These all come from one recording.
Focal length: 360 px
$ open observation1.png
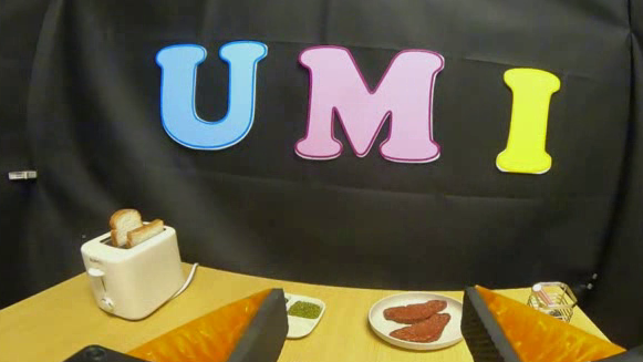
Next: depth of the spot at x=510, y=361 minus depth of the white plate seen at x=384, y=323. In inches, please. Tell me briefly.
Estimated -21.1 in.
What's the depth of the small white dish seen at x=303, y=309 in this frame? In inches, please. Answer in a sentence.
I'd say 26.4 in.
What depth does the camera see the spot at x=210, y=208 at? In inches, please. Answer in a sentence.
The depth is 35.3 in.
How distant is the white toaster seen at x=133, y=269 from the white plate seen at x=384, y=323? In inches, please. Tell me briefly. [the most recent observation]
About 18.3 in.
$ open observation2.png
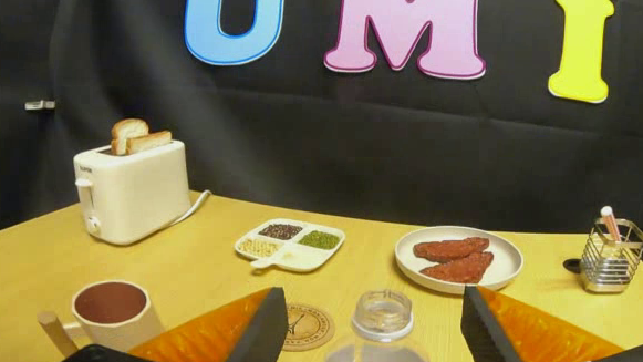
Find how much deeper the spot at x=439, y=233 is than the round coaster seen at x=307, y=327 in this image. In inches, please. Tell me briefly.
About 9.0 in.
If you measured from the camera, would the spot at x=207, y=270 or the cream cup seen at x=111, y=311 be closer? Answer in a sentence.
That would be the cream cup seen at x=111, y=311.
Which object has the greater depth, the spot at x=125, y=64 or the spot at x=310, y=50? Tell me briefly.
Farther: the spot at x=125, y=64
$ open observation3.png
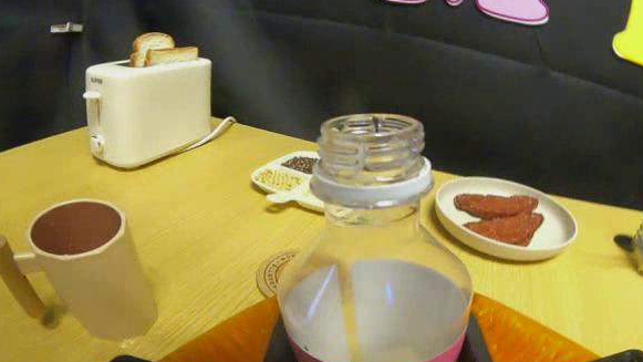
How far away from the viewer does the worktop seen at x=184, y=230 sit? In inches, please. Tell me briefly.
Roughly 14.4 in.
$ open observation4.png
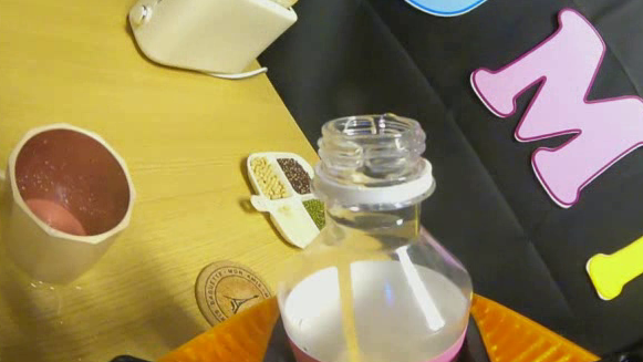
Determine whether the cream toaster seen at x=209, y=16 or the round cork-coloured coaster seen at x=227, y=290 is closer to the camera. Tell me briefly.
Should be the round cork-coloured coaster.
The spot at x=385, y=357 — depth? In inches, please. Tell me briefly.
Close to 3.7 in.
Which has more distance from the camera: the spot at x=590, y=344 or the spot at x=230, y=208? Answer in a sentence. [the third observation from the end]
That's the spot at x=230, y=208.
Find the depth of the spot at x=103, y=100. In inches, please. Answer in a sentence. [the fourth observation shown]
It's roughly 13.3 in from the lens.
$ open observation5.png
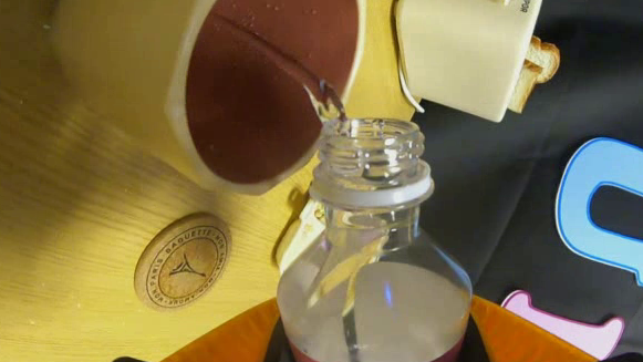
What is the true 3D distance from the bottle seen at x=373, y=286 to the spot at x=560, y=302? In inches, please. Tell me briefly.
Somewhere around 24.6 in.
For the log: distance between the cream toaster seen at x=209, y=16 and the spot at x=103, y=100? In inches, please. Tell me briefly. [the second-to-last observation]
6.7 in
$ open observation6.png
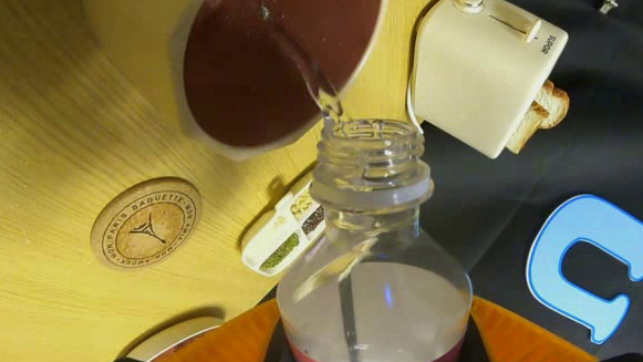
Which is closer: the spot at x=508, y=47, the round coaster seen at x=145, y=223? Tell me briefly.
The round coaster seen at x=145, y=223.
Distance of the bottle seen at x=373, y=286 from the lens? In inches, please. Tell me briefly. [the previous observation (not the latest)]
Roughly 3.8 in.
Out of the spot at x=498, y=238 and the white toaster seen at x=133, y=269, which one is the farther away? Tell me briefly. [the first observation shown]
The spot at x=498, y=238, by depth.
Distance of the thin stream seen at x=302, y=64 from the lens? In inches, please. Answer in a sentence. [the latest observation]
I'd estimate 4.7 in.
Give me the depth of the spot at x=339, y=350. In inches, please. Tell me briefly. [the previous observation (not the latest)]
Roughly 3.8 in.
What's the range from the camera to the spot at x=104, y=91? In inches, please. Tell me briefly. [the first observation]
34.9 in.
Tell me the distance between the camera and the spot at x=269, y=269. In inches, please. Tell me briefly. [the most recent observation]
16.1 in.
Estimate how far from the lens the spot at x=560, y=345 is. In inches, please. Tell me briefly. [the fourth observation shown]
About 3.3 in.
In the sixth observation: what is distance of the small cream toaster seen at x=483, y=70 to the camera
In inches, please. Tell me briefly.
13.1 in from the camera.
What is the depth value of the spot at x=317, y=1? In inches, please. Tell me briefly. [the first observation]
Roughly 31.1 in from the viewpoint.
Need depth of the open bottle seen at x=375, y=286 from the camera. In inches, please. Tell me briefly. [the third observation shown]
Estimated at 3.8 in.
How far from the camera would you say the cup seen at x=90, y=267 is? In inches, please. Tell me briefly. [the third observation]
7.1 in.
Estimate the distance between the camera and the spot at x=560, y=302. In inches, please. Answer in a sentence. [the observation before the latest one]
The depth is 20.3 in.
